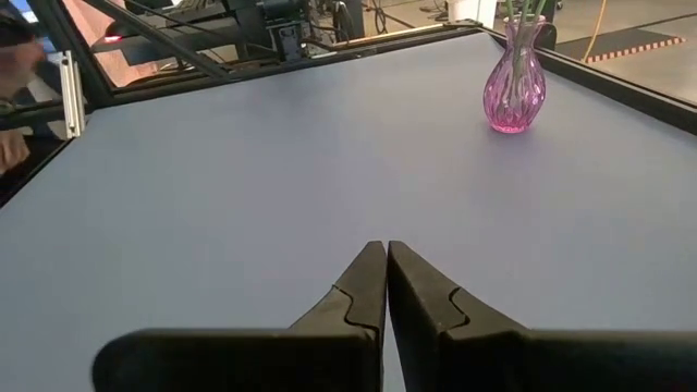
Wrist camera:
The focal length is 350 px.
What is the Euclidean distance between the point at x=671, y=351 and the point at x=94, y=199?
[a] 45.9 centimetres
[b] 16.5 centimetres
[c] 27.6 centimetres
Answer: a
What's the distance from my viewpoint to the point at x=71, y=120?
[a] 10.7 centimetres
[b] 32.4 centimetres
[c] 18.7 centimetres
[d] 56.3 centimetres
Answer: d
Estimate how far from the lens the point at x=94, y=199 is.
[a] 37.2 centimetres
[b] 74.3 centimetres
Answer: a
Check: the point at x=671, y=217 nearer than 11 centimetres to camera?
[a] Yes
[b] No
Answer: b
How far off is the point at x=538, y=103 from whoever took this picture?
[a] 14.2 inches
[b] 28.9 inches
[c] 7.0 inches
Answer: a
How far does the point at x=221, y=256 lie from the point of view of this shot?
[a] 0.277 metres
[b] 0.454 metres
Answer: a
